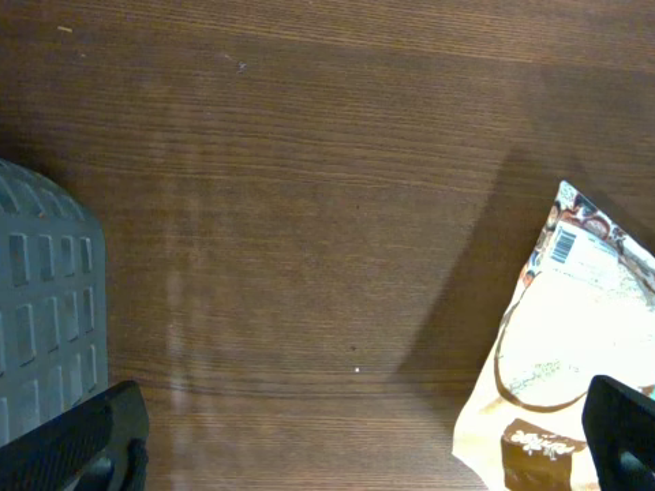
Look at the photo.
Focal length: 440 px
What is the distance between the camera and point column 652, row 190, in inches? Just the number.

13.0

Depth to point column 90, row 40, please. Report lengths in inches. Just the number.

13.2

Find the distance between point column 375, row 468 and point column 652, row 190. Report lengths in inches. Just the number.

12.2

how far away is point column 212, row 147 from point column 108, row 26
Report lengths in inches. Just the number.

4.5

